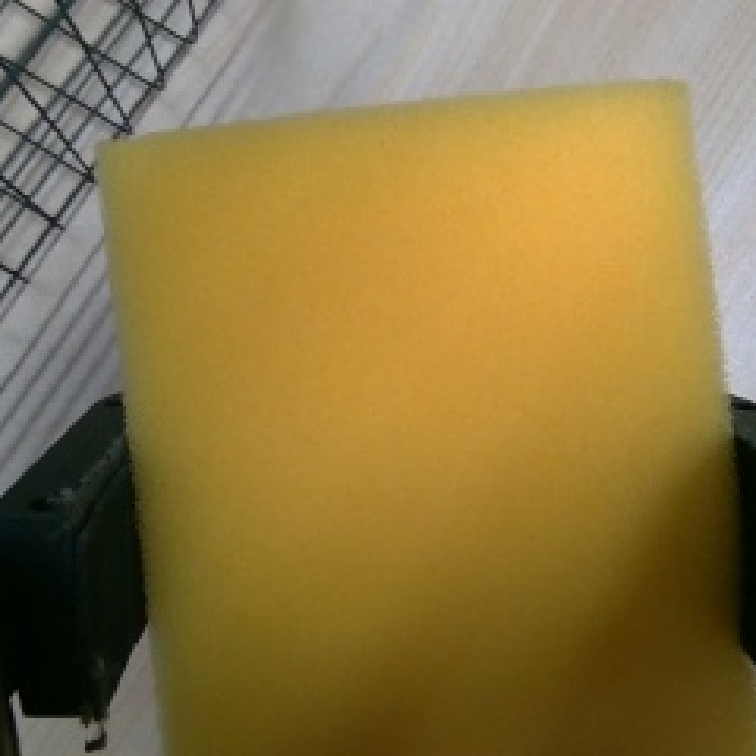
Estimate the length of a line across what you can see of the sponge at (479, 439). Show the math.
Real size ≈ 6.3 cm
Edge pixels: (140, 479), (725, 411)
Size in pixels = sqrt((725 - 140)^2 + (479 - 411)^2) = 589 px
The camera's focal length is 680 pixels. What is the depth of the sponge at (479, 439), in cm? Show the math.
Depth = focal length * real size / size in pixels = 680 * 6.3 / 589 = 7.3 cm
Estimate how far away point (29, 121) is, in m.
0.15
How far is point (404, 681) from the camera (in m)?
0.07
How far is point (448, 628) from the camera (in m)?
0.07
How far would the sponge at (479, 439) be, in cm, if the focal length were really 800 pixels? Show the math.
Depth = focal length * real size / size in pixels = 800 * 6.3 / 589 = 8.6 cm
